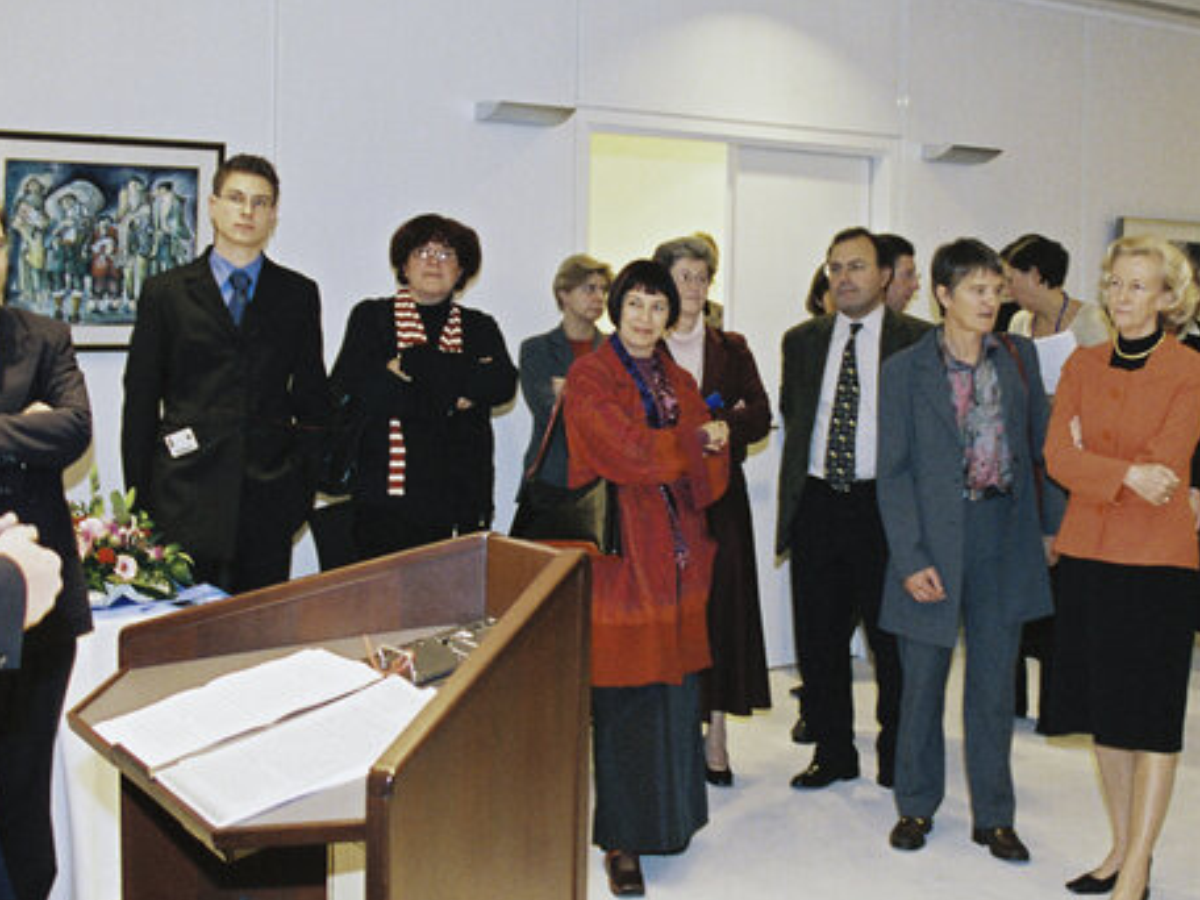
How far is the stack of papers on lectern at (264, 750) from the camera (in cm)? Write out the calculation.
Endpoints: (170, 795), (433, 690)
Actual size ≈ 33.2 cm
Size in the image = √((433 − 170)² + (795 − 690)²) = 283 px
Focal length ≈ 1330 px
Depth = focal length × actual size / size in the image = 1330 × 33.2 / 283 = 156.0 cm
